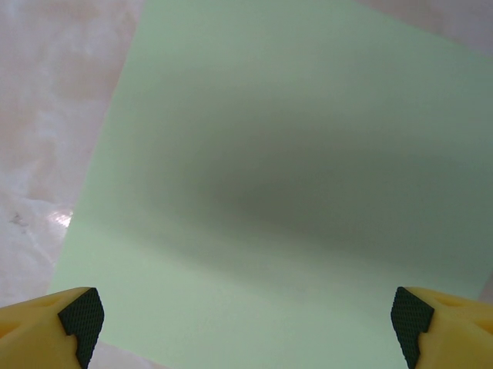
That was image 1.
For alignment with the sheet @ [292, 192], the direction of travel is right.
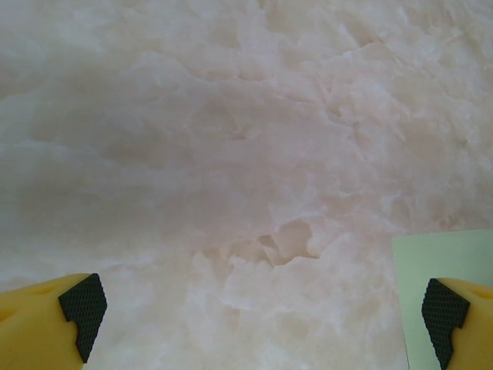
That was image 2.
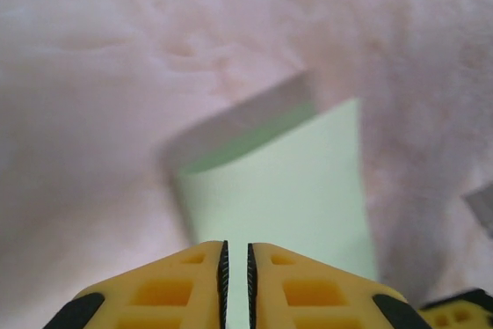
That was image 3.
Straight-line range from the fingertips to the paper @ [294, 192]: 8.6 cm.
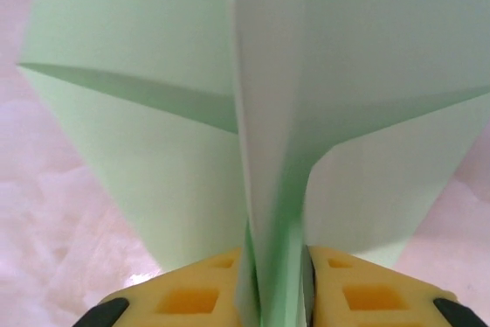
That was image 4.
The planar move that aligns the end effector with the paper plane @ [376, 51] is 2.6 cm right and 5.2 cm up.
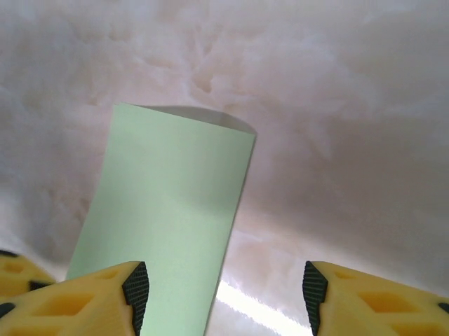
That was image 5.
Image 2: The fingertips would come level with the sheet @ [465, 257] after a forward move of 15.5 cm.
